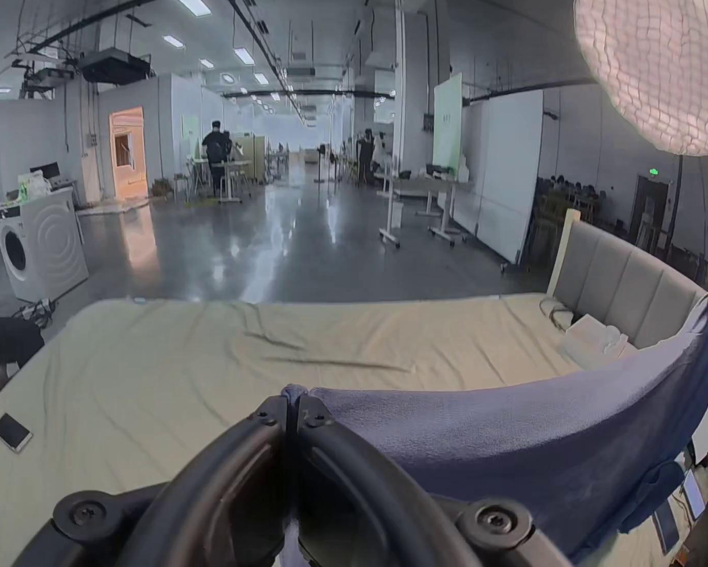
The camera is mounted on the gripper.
Prompt: How far into the scene is point column 184, row 160, counting from the camera in meters?
Response: 5.65

Prompt: Give the 3D distance separating point column 556, row 300 and point column 520, row 216. Report lengths in meters.
Response: 1.88

Prompt: Compute the depth of point column 520, row 216 in camera coordinates. Report lengths in meters.
Response: 2.68

Prompt: Please tell me the depth of point column 340, row 267 as seen from the camera. Report lengths in meters.
Response: 2.60

Prompt: What distance is point column 102, row 163 from the camera at in meters?
Response: 4.79

Prompt: distance point column 340, row 267 and point column 188, row 419
Report lengths in meters.
Response: 2.15

Prompt: Report the depth value at point column 556, row 300. Report lengths in meters.
Response: 1.15

